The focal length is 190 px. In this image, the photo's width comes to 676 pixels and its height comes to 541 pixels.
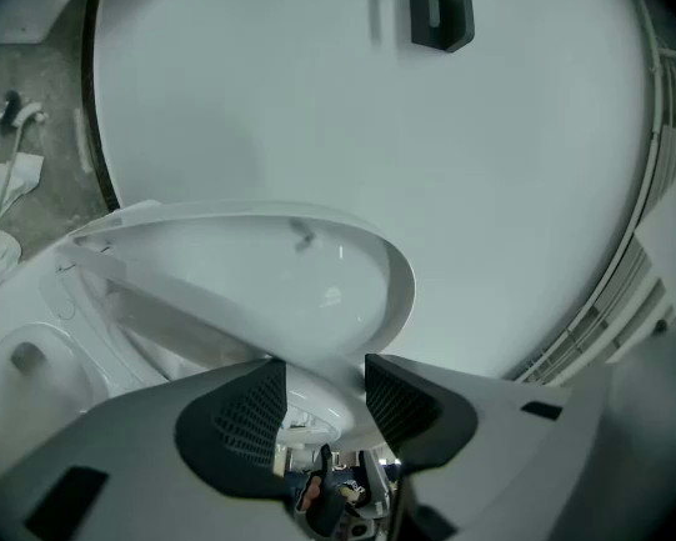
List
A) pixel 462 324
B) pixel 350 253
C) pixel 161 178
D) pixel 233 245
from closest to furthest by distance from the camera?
pixel 233 245 → pixel 350 253 → pixel 161 178 → pixel 462 324

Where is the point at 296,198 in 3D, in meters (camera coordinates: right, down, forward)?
(-0.100, -0.179, 0.439)

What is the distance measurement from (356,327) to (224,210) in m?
0.300

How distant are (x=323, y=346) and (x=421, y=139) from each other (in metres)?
0.506

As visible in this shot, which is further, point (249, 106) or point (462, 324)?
point (462, 324)

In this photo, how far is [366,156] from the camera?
0.389m

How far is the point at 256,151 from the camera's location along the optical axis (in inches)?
14.58

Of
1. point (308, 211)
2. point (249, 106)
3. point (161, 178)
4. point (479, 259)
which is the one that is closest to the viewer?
point (308, 211)

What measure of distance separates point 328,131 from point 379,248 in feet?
0.961

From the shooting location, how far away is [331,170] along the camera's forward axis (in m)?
0.405

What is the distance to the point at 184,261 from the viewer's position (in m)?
0.190

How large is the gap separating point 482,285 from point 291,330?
0.701m

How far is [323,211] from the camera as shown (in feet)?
0.685

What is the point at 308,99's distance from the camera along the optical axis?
31.2cm

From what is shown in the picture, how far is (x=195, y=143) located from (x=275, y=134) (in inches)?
8.39

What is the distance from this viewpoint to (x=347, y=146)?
1.232ft

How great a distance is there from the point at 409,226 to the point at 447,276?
0.250m

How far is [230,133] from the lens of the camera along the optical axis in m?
0.338

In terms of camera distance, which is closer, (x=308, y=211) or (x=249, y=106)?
(x=308, y=211)

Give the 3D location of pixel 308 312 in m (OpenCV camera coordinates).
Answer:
(-0.051, 0.073, 0.317)

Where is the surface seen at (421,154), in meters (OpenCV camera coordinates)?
(0.198, -0.269, 0.383)

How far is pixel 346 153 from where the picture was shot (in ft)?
1.257

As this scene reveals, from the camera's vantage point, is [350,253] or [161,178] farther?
[161,178]
